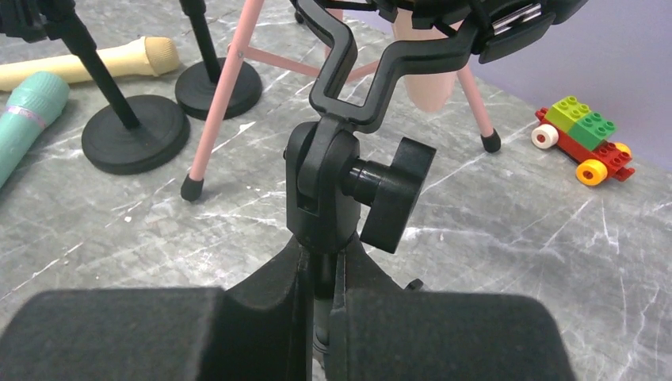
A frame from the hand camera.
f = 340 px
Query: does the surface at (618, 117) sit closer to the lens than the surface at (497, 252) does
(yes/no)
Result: No.
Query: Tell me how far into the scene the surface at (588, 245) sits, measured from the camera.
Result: 13.5 in.
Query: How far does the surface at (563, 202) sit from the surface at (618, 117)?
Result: 5.4 in.
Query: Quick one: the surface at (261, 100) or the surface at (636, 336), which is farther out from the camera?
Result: The surface at (261, 100).
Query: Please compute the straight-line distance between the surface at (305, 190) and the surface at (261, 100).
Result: 15.1 in.
